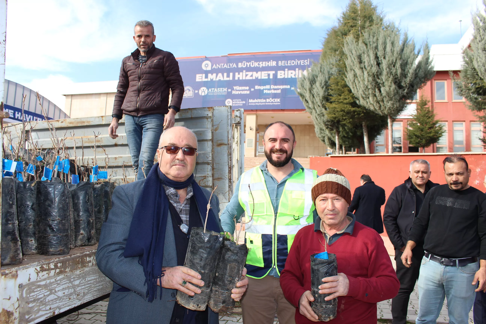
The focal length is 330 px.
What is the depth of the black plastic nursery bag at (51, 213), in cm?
161.0
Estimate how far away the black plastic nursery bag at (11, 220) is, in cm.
140.5
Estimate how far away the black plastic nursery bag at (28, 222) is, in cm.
154.7
